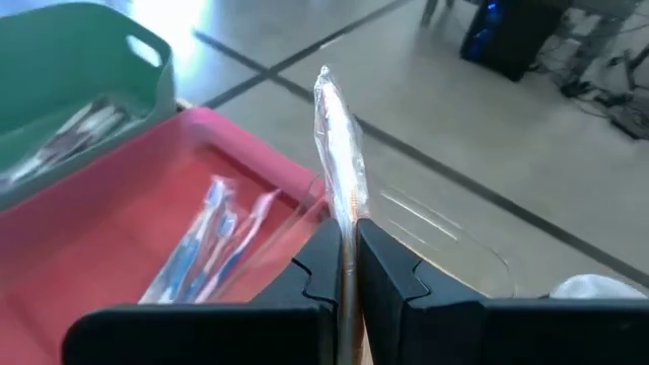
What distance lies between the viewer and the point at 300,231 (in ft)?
1.008

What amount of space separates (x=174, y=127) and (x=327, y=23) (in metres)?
2.416

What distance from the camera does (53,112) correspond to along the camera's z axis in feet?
1.344

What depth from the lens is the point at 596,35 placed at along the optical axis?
6.922 ft

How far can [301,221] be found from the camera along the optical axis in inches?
11.56

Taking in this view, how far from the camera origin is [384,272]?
72mm

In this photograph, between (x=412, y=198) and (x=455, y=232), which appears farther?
(x=412, y=198)

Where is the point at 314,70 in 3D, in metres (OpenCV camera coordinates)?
(-0.051, -0.687, 2.076)

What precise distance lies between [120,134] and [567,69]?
2.828 metres

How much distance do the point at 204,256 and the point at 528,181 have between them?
5.815ft

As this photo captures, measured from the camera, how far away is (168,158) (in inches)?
14.58

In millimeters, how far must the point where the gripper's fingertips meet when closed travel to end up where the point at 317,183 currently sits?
206

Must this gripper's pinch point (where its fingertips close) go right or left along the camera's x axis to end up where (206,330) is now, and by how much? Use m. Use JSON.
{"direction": "left", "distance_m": 0.023}

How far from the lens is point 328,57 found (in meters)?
2.191

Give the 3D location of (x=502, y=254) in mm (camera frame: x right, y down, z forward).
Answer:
(744, 311, 1362)

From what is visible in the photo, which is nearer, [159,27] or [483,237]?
[483,237]

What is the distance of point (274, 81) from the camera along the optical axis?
1946 millimetres

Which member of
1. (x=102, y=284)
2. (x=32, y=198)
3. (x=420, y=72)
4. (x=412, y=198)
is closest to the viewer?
(x=32, y=198)

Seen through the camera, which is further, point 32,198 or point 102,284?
point 102,284

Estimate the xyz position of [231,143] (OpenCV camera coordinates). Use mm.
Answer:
(-103, -41, 375)

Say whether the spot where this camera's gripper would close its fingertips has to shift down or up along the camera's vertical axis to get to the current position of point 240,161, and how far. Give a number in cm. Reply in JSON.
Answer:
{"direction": "up", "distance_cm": 4.0}

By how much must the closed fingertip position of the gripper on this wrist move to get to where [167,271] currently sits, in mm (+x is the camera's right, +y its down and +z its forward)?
(-149, 63, 184)

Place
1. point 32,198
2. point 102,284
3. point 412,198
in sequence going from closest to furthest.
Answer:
point 32,198 < point 102,284 < point 412,198

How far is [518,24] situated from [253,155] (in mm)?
2310

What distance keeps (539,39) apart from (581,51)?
1.472 feet

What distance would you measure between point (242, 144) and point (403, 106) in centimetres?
171.5

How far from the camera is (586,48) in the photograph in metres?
2.175
